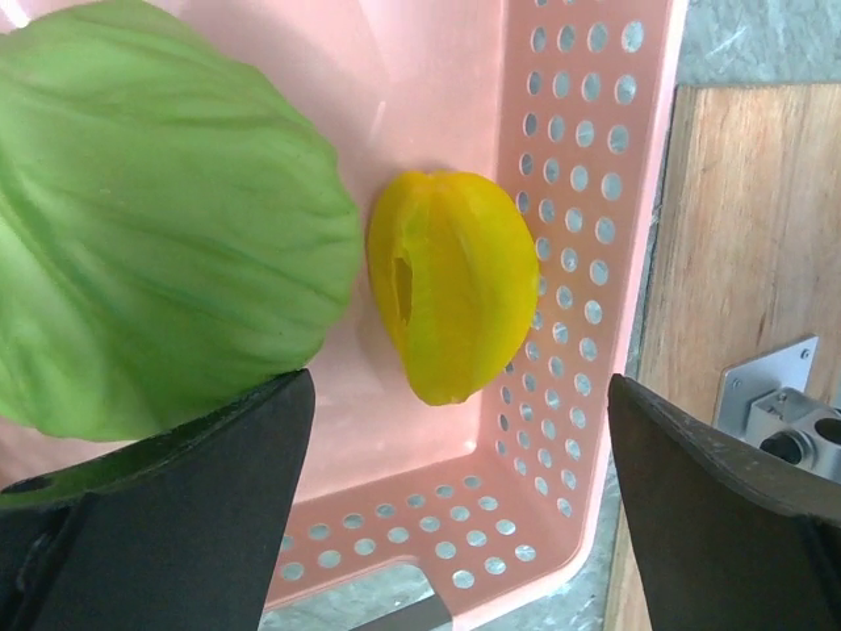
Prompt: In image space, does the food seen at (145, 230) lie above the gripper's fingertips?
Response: yes

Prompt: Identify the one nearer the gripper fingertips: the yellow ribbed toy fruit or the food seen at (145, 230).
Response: the yellow ribbed toy fruit

